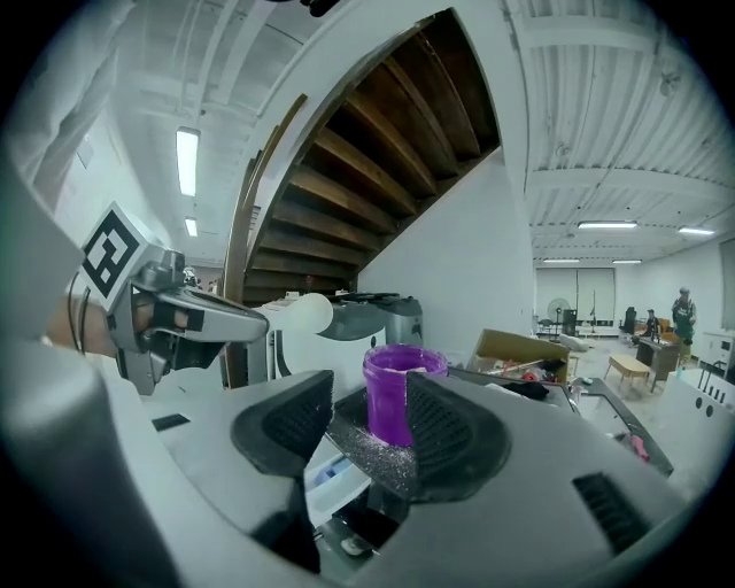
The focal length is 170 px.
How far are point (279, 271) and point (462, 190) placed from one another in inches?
75.55

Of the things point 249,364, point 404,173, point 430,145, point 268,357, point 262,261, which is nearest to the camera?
point 268,357

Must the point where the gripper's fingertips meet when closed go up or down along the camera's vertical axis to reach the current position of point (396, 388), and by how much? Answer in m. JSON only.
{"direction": "down", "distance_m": 0.111}

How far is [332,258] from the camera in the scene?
5.739ft

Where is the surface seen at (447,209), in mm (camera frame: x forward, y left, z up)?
(1493, -760, 754)

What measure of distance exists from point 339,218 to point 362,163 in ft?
1.801

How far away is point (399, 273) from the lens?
6.018 ft

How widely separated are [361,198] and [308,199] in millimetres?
450

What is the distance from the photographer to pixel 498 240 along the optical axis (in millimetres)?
1249

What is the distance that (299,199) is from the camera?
113.5 centimetres

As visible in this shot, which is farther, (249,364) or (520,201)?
(520,201)

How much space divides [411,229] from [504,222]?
2.912 ft

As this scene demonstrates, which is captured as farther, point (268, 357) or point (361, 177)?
point (361, 177)

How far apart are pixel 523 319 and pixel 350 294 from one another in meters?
1.471

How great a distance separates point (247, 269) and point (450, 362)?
1779 millimetres

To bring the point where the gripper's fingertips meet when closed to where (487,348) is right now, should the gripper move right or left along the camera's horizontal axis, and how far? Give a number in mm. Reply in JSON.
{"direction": "right", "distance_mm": 736}

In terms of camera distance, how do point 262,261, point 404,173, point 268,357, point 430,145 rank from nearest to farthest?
point 268,357, point 430,145, point 404,173, point 262,261

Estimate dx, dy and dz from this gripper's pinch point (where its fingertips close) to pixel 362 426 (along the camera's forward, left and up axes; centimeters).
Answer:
(21.2, 0.5, -24.8)

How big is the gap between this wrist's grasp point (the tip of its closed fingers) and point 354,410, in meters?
0.366

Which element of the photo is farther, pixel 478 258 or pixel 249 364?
pixel 478 258

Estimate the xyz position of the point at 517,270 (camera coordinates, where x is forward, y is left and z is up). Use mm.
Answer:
(1183, -1249, 149)

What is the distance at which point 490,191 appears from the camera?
49.09 inches

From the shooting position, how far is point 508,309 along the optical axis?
1.240 meters

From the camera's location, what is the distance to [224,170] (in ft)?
5.288

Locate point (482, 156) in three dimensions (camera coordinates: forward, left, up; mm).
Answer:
(1194, -1059, 1213)

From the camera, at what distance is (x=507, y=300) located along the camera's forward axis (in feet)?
4.074

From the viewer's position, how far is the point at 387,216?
165.2 centimetres
